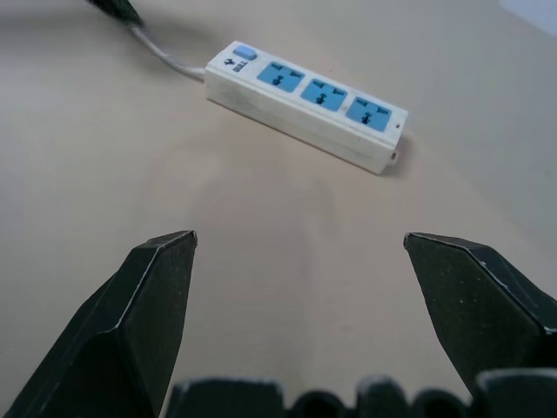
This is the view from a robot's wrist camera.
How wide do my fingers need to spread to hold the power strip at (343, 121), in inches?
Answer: Approximately 2.4 inches.
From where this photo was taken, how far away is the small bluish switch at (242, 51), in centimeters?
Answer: Approximately 31.1 centimeters.
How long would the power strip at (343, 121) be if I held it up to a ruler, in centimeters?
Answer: Approximately 17.6 centimeters.
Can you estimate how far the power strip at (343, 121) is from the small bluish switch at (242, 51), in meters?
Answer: Approximately 0.114 meters.
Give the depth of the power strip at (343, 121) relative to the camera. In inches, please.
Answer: Approximately 11.2 inches.
